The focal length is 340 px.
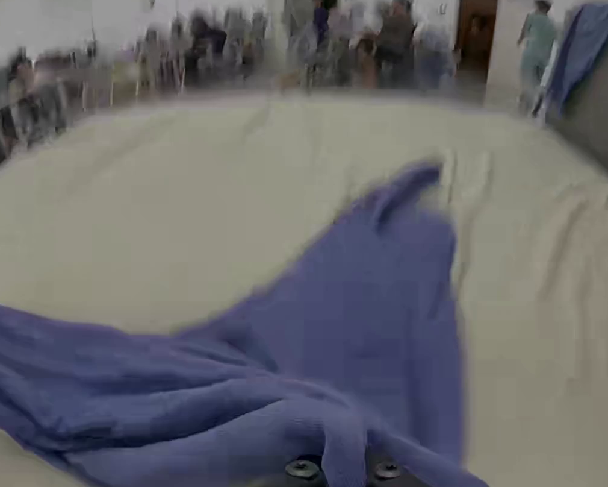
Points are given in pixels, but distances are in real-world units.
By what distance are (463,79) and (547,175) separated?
6126mm

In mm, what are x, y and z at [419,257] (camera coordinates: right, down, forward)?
(126, 13, 360)

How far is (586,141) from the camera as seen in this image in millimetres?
710

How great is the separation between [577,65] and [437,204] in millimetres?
752

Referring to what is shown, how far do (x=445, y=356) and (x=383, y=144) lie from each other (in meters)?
0.532

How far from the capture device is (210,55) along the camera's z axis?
4202mm

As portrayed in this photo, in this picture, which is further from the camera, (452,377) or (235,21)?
(235,21)

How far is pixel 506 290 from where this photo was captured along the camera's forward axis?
1.049ft

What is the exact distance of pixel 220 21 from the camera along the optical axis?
4189 millimetres

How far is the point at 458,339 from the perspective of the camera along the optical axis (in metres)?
0.269

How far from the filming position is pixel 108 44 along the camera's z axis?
6.551m

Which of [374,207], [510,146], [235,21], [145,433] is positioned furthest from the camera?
[235,21]

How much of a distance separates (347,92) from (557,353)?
13.034 ft

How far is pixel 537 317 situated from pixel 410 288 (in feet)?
0.453

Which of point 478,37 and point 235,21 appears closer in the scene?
point 235,21

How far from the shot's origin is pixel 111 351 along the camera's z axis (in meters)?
0.257

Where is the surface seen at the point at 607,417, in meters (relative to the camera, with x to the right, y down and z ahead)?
(0.256, 0.137, 0.183)

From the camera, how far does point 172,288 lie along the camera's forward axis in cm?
35.0

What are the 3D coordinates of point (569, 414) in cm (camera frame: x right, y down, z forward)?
(21.5, 13.1, 19.5)

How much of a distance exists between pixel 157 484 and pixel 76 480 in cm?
11.8

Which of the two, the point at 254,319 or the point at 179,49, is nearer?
the point at 254,319

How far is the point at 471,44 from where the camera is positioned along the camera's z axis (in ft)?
17.892

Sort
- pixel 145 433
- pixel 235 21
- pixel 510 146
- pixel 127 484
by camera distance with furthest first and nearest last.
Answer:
pixel 235 21 → pixel 510 146 → pixel 145 433 → pixel 127 484
